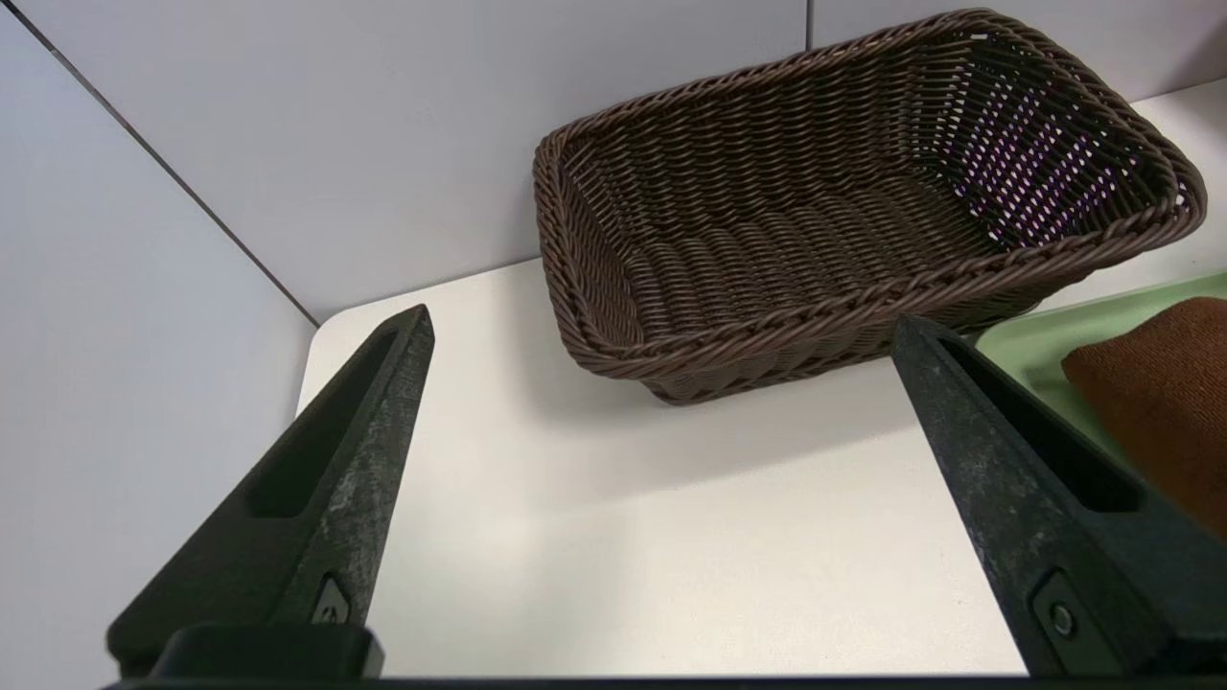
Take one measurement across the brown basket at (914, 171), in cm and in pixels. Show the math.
Physical size ≈ 29.6 cm
Edges: (548, 285), (1144, 121)
Size in the image = √((1144 - 548)² + (285 - 121)²) = 618 px
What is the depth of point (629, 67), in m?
0.373
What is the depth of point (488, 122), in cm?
38.9
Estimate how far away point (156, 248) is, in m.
0.359
